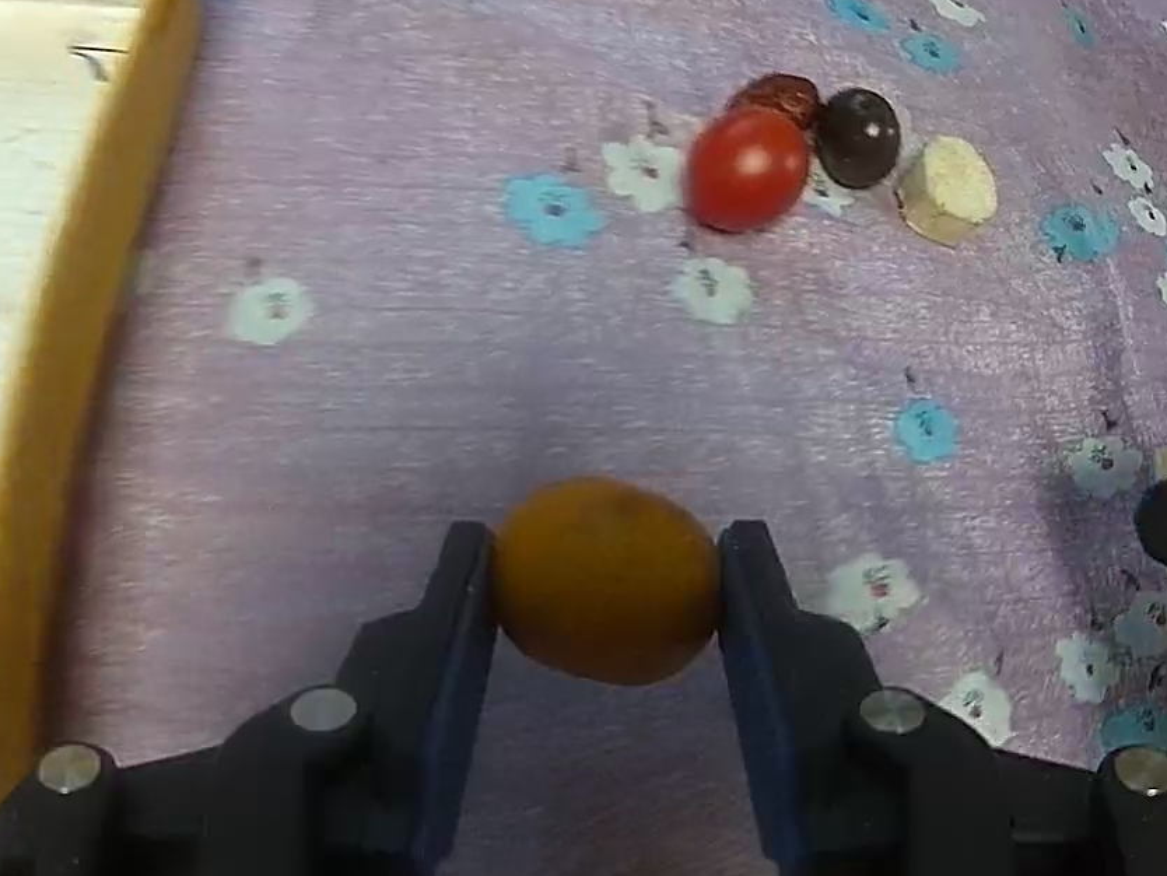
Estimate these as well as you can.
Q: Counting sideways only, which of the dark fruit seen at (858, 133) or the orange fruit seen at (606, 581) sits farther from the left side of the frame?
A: The dark fruit
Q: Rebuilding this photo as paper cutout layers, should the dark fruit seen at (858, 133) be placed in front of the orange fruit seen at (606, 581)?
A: No
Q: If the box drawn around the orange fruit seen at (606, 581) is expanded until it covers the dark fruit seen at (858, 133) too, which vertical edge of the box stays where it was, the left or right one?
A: Left
